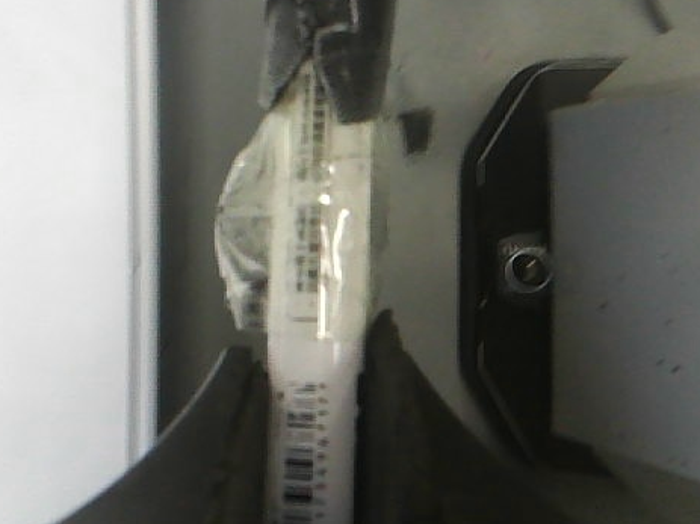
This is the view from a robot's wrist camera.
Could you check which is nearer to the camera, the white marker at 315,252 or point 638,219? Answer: the white marker at 315,252
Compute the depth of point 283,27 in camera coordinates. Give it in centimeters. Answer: 10.8 cm
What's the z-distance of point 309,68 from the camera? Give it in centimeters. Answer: 10.9 cm
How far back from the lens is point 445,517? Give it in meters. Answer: 0.070 m
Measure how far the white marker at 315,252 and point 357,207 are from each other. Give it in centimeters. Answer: 0.9 cm
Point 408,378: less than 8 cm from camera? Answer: no
